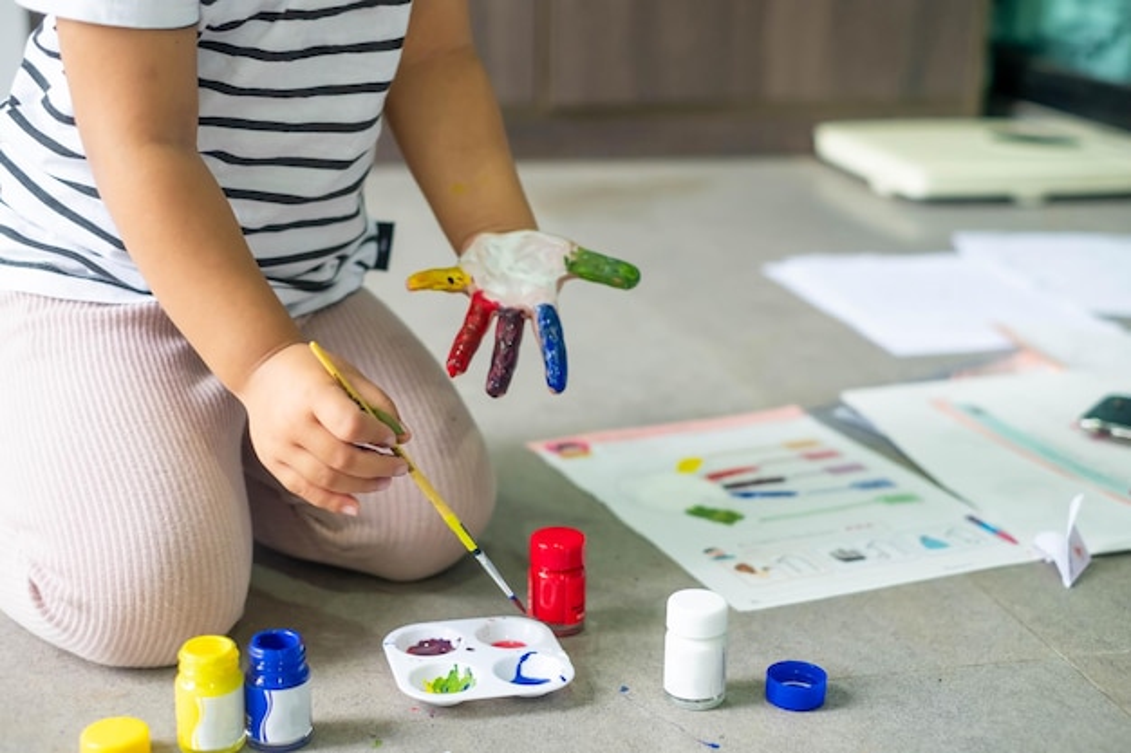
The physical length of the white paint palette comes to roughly 0.09 meters.
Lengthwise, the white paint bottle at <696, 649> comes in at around 0.06 meters.
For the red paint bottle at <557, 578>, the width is 0.03 meters.
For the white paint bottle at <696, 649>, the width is 0.03 meters.
